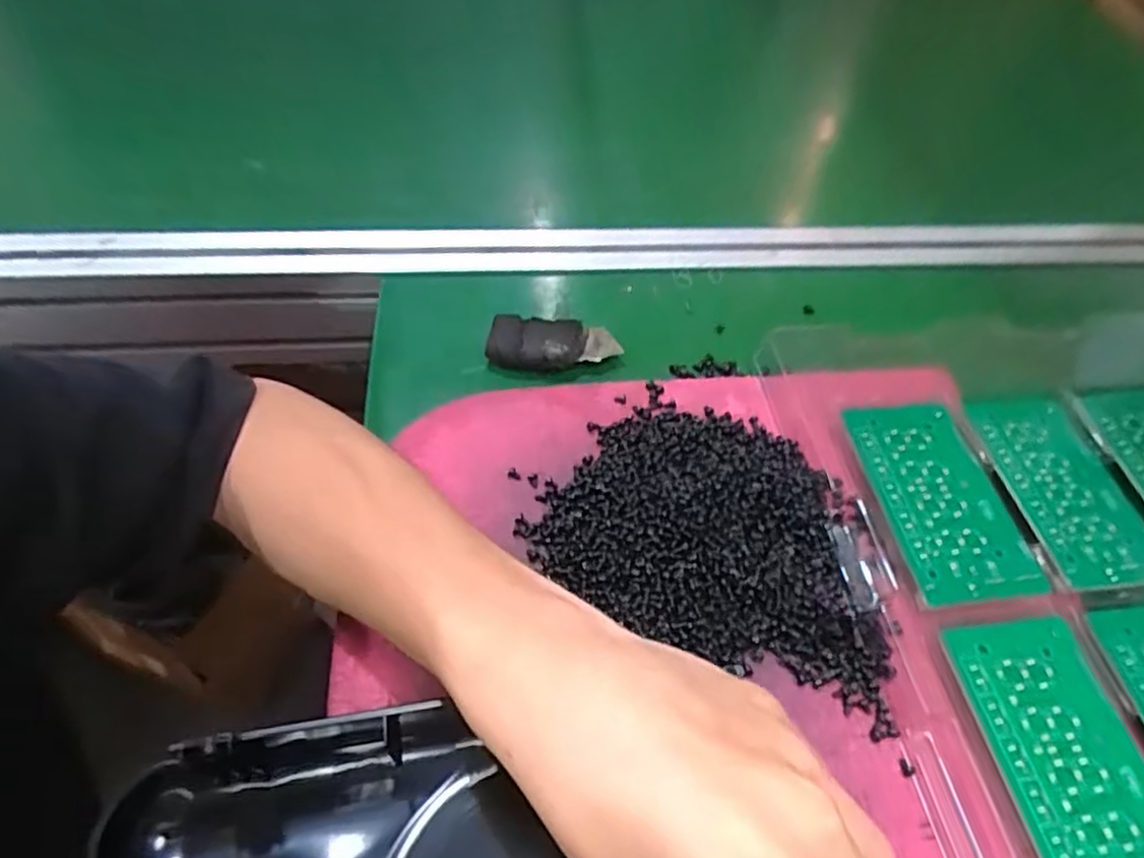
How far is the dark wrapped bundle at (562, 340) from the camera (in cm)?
39.4
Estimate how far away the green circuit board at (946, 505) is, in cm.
33.5
